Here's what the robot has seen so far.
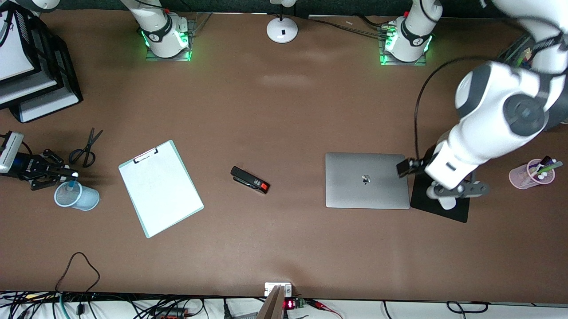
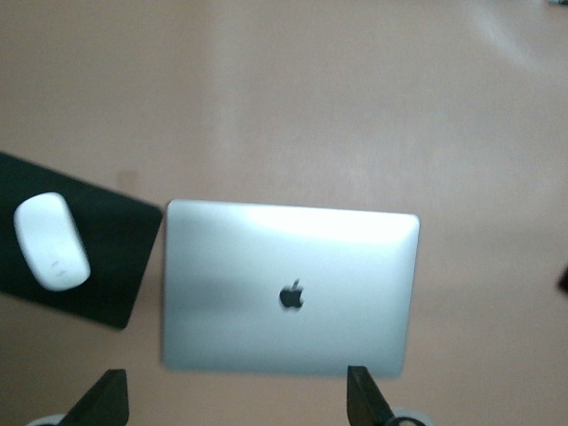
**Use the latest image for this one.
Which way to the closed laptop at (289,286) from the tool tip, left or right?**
right

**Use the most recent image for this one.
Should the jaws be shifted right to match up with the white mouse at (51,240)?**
no

